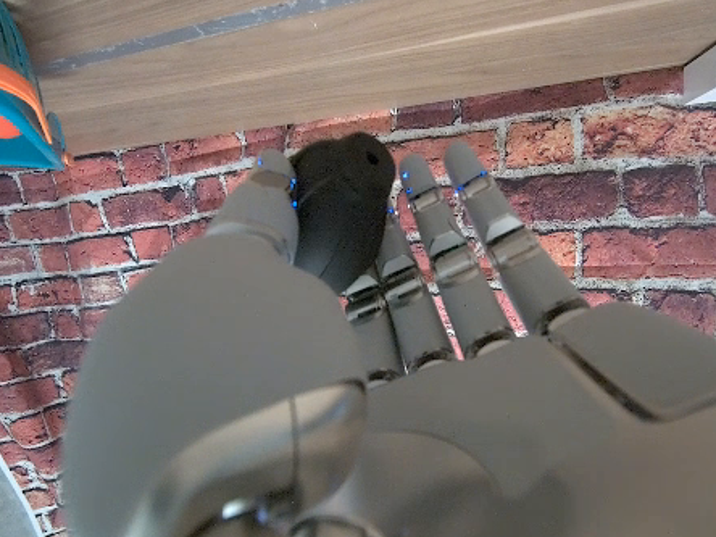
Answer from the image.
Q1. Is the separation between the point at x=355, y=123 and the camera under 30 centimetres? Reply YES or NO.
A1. NO

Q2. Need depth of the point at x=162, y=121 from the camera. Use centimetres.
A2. 55.5 centimetres

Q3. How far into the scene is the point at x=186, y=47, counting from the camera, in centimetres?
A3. 35.0 centimetres

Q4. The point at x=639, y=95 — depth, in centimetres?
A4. 43.9 centimetres

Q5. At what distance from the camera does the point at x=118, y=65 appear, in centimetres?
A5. 38.1 centimetres

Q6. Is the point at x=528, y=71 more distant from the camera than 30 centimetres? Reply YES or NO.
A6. YES

